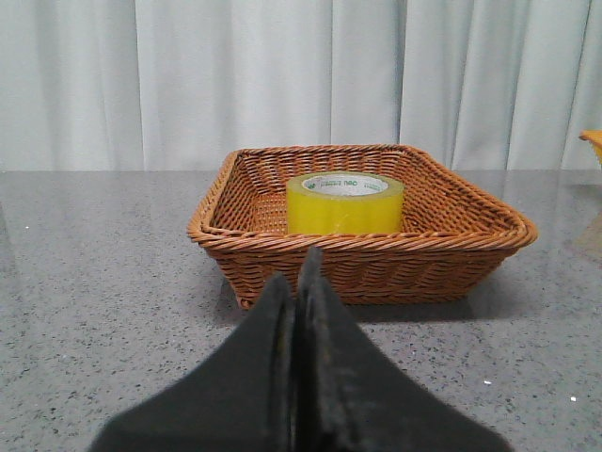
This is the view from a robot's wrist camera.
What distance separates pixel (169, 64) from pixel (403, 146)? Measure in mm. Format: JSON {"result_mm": 393}
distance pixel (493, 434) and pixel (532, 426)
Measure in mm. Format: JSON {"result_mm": 210}
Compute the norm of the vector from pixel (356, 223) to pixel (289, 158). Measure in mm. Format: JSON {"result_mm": 234}
